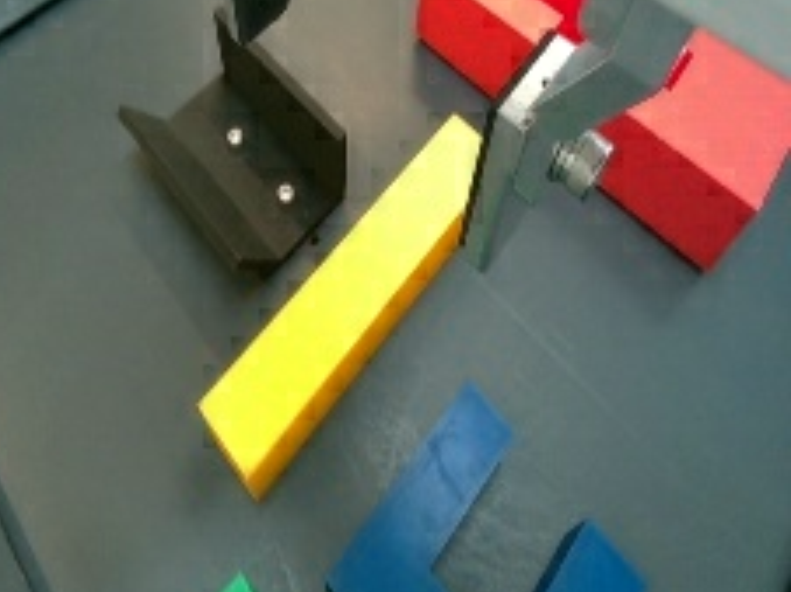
1. Edge to edge, how wide is the yellow bar?
~4.9 centimeters
2. If I'm looking through this camera, how far away is the red board at <694, 159>?
~30.2 centimeters
